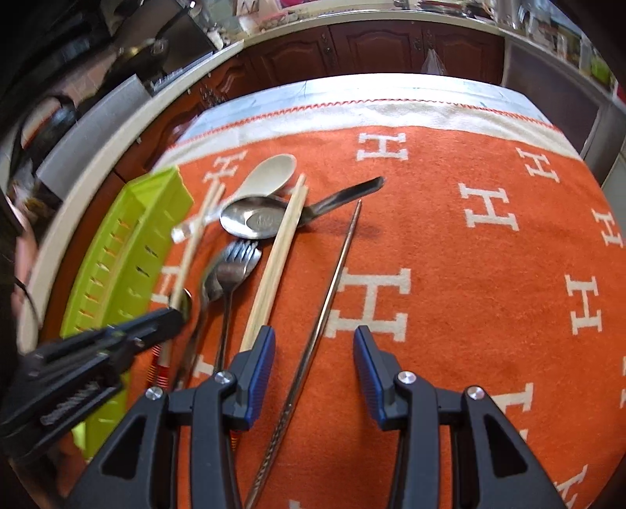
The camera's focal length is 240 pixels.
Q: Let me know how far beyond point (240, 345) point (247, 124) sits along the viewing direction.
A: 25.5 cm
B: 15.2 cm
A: B
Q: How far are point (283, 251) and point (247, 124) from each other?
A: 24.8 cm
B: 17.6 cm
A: A
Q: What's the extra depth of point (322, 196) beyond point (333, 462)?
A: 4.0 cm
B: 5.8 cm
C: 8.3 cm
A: C
